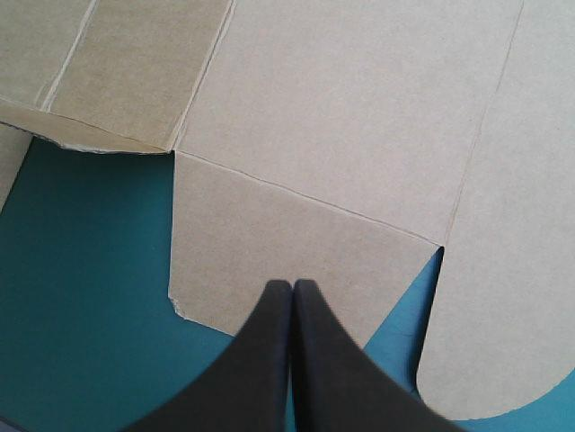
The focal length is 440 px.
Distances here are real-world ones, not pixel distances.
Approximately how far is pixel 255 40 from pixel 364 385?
270 millimetres

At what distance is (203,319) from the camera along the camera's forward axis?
277 mm

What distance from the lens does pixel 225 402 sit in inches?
2.58

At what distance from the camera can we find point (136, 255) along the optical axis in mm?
284

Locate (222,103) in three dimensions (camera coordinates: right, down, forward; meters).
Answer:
(-0.043, -0.061, 0.297)

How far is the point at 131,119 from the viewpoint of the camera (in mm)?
297

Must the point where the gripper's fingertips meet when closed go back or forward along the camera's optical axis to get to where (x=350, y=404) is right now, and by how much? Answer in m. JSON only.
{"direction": "back", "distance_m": 0.056}

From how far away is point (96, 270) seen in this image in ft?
0.930

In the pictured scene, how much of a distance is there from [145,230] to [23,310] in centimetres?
8.9

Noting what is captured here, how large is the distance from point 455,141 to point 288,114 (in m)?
0.109

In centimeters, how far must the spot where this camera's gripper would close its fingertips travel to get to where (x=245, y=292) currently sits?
16.1

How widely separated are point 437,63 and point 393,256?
0.432ft

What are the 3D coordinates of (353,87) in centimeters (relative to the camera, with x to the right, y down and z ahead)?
(4.5, -7.2, 29.6)

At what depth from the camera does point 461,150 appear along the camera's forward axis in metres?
0.288

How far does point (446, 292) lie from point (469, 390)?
0.190 ft

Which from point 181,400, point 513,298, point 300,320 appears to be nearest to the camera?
point 181,400

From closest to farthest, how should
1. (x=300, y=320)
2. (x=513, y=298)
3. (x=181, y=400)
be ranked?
(x=181, y=400) < (x=300, y=320) < (x=513, y=298)

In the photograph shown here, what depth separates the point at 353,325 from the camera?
0.274 metres

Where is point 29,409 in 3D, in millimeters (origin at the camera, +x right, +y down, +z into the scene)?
(-157, 130, 272)

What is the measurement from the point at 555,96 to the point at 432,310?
16.0 centimetres

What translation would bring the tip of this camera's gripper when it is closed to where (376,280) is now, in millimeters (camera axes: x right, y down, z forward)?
(55, 21, 155)

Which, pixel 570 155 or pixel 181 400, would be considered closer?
pixel 181 400

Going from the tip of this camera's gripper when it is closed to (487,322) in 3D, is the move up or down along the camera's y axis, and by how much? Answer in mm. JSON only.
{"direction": "down", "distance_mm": 45}

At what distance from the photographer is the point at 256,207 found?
286 millimetres

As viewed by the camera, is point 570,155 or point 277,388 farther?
point 570,155

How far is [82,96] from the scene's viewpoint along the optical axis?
0.984 ft
